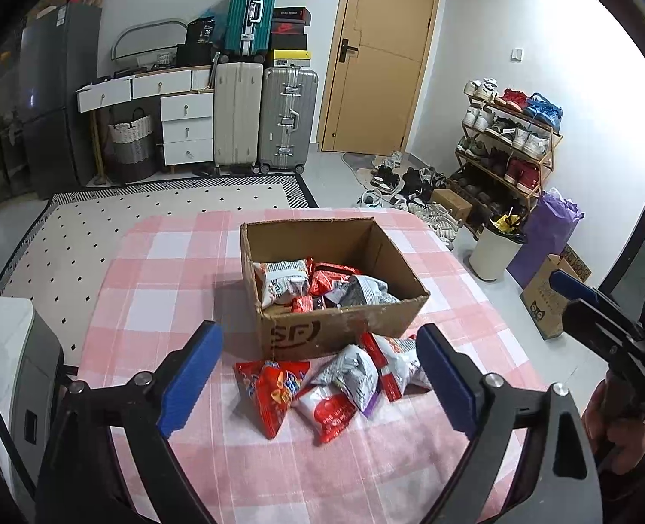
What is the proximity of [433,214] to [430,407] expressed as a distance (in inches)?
55.74

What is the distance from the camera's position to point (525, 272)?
125.1 cm

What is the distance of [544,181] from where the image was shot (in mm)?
1206

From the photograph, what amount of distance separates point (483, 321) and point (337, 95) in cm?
224.5

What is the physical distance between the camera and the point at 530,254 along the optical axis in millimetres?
1205

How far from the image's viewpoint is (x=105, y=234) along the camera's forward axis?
107.7 cm

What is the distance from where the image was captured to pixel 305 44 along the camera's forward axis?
135.4 centimetres

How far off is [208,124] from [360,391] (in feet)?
5.711

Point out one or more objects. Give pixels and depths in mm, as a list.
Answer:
- worktop (163, 291): 383 mm
- box (352, 330): 320 mm

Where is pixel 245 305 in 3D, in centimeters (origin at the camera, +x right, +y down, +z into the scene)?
(-11.9, 6.7, 39.8)

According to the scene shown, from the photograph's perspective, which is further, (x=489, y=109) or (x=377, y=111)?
(x=377, y=111)

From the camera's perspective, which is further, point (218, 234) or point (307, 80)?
point (307, 80)

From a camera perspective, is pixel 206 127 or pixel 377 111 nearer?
pixel 206 127

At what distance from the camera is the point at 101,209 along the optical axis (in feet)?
4.010

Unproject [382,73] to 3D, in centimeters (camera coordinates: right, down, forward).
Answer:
(56.3, -172.4, 196.6)

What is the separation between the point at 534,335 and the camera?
1037mm

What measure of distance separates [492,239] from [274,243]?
4.054ft

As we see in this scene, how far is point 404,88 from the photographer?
212.2cm
